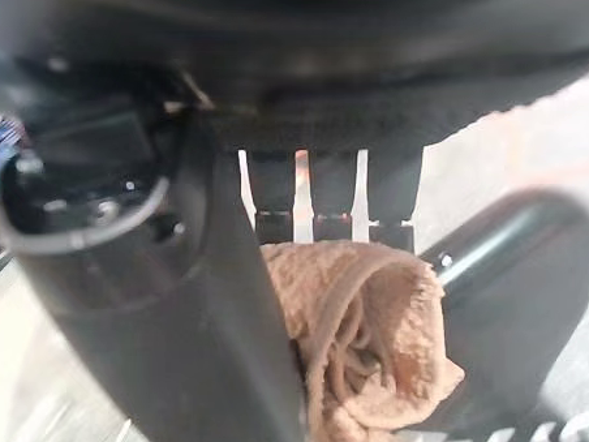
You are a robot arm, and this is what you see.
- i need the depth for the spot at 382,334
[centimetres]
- Around 9.6 cm.
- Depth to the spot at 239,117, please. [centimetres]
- Around 6.2 cm.
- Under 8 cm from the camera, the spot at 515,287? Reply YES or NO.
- NO.
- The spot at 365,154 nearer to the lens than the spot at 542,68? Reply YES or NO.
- NO.
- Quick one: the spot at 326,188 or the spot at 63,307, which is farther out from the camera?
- The spot at 326,188.
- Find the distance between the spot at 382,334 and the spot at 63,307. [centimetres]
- Around 7.1 cm.
